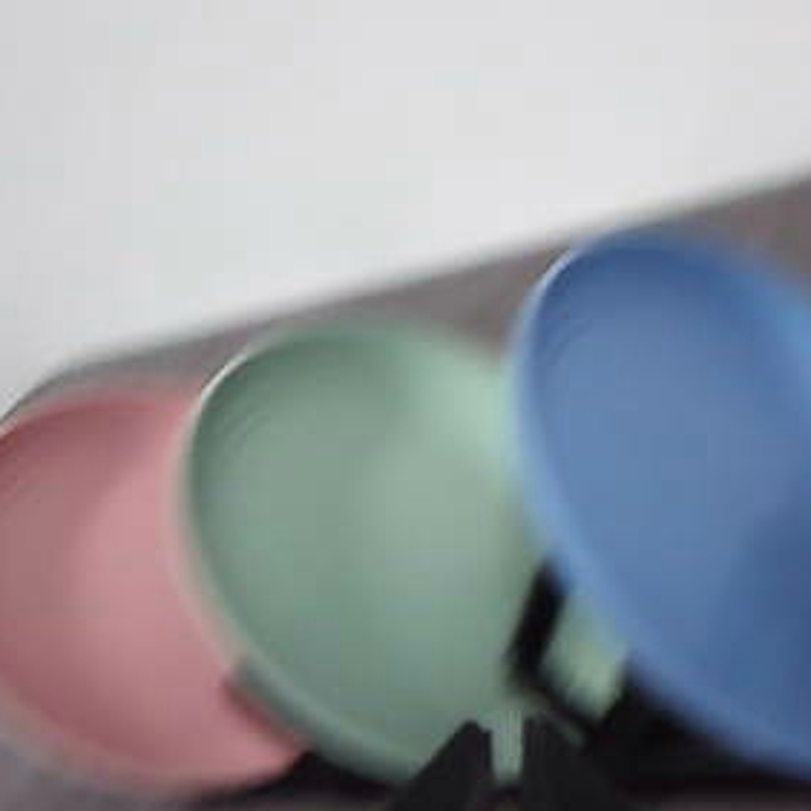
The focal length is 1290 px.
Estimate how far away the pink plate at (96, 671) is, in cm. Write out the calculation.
Actual size ≈ 17.6 cm
Edge pixels: (37, 405), (149, 789)
Size in pixels = sqrt((149 - 37)^2 + (789 - 405)^2) = 400 px
Distance = focal length * actual size / size in pixels = 1290 * 17.6 / 400 = 56.8 cm
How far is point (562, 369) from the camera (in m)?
0.408
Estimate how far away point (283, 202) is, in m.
0.925
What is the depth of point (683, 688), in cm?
34.9
